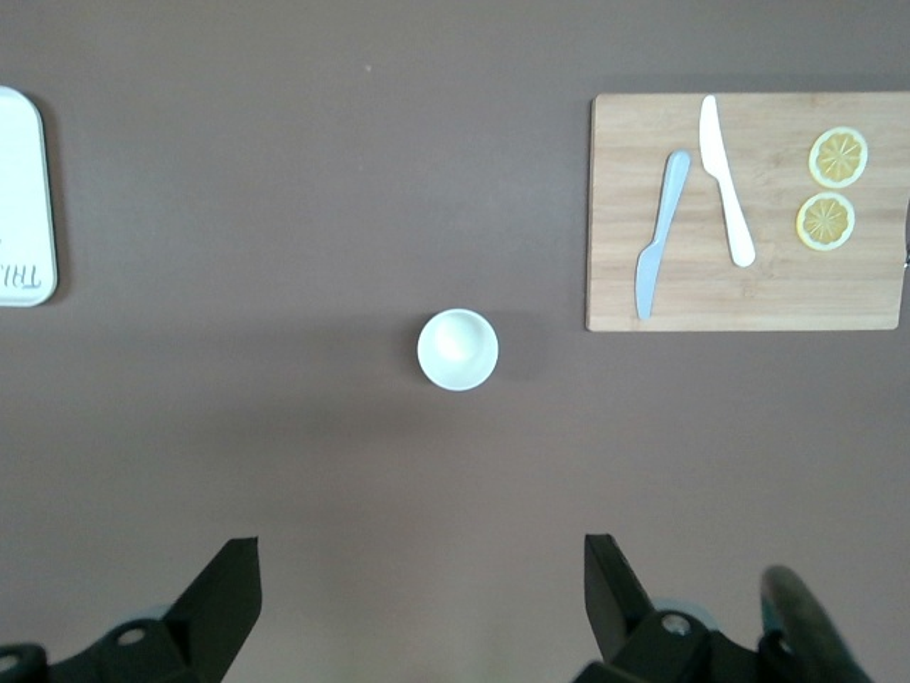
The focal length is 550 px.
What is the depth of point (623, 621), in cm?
11.3
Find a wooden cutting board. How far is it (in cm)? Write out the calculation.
Position in the image: (798, 288)
Opposite edges: (747, 95), (749, 329)
Size in pixels = √((749 - 747)² + (329 - 95)²) = 234 px
True size ≈ 23.8 cm
Distance from the camera = focal length × true size / size in pixels = 550 × 23.8 / 234 = 55.9 cm
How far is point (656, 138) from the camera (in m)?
0.553
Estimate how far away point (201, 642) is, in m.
0.116
